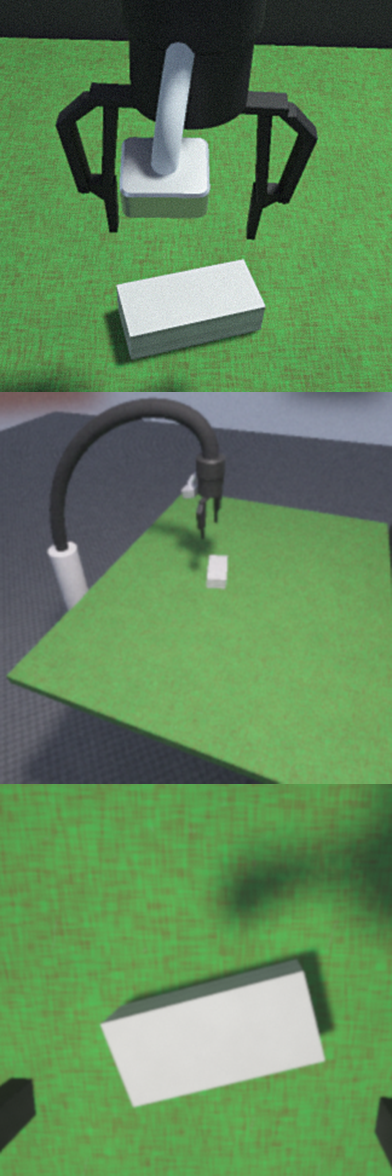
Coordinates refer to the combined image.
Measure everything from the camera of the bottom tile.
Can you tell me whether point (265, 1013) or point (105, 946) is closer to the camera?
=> Point (265, 1013).
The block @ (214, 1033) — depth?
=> Around 21.6 cm.
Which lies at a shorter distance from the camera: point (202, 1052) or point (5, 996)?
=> Point (202, 1052).
